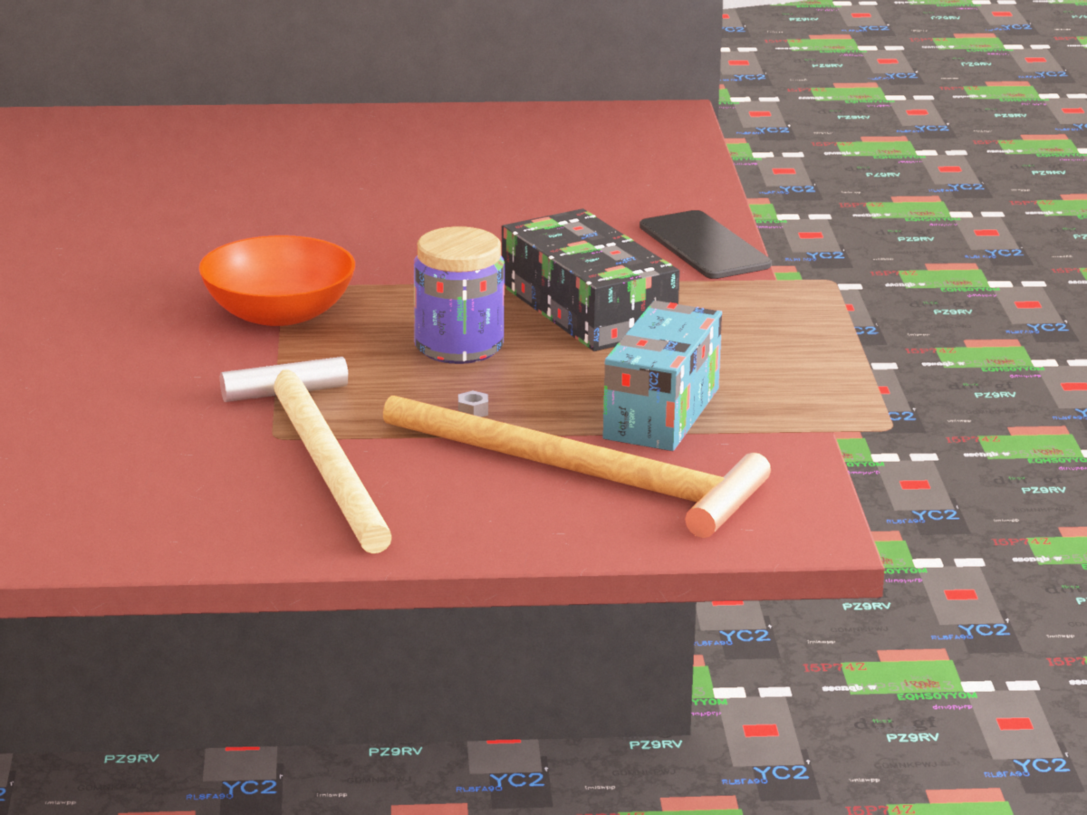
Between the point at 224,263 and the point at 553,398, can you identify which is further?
the point at 224,263

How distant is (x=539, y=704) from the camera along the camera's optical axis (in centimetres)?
340.5

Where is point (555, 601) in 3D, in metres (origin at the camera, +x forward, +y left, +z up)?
(2.064, -0.010, -0.153)

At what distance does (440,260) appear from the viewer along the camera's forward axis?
2351 millimetres

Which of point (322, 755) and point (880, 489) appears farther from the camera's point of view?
point (880, 489)

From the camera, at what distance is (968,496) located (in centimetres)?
405.1

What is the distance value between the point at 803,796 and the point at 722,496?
50.62 inches

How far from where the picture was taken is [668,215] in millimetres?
2706

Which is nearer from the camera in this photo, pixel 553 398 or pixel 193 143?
pixel 553 398

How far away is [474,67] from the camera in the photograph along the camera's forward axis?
9.899 feet

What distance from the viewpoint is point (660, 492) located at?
2167 mm

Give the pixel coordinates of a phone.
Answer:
(705,244)

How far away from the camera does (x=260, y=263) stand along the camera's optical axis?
2.533 meters

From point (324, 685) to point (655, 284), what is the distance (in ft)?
3.674

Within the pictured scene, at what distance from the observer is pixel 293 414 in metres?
2.256

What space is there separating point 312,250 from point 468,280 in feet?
0.785

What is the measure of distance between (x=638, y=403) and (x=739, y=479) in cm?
13.6

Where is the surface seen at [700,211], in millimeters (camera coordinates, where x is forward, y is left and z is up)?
(2719, -163, 203)
